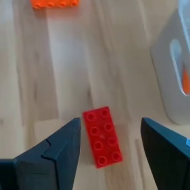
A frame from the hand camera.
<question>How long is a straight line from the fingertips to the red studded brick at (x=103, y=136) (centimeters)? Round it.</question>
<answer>9 centimetres.</answer>
